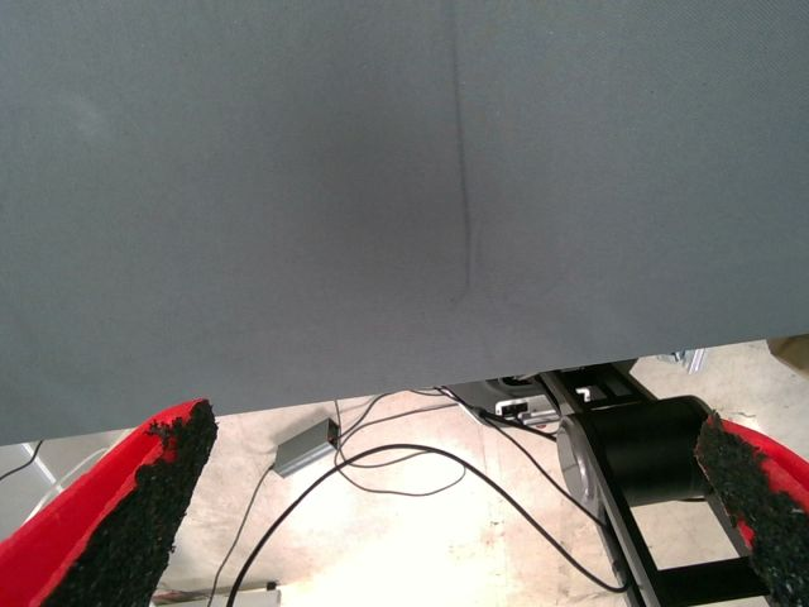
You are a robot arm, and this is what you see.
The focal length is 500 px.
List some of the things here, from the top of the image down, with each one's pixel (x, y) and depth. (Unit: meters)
1. black metal frame: [584, 397]; 0.961 m
2. silver power adapter: [310, 434]; 1.536 m
3. black cylindrical motor: [647, 447]; 0.591 m

